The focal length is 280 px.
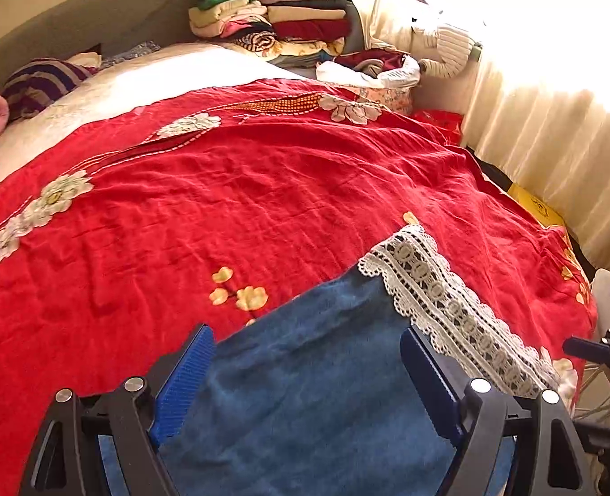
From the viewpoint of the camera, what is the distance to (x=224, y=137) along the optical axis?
32.6cm

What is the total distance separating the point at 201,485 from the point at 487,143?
5.108 ft

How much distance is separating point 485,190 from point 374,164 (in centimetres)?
18.7

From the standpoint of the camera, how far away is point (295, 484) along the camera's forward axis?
0.106 metres

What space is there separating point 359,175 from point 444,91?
1.428 m

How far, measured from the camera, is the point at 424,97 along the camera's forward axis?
51.97 inches

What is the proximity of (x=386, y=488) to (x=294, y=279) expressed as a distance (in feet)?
0.513

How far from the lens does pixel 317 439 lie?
123 millimetres

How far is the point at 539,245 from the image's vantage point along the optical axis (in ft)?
0.845

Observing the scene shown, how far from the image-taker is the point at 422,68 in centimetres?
115.5

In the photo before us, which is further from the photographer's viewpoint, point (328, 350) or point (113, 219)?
point (113, 219)

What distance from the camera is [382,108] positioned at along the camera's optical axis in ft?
1.348

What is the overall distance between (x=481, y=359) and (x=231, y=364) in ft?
0.546

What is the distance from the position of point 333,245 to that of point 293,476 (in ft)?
0.559

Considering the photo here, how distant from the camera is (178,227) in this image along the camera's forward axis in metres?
0.229

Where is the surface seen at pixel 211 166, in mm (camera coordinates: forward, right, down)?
(291, -105, -92)

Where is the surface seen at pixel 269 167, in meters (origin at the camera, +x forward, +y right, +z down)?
(0.294, -0.039, -0.089)

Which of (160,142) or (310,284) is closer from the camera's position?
(310,284)

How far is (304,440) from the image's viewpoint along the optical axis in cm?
12.2

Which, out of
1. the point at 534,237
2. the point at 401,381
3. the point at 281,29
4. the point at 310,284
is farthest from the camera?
the point at 281,29

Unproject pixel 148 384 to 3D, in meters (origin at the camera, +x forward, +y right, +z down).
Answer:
(0.066, -0.047, 0.041)

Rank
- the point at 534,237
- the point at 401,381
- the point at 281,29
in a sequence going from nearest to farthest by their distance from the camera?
1. the point at 401,381
2. the point at 534,237
3. the point at 281,29
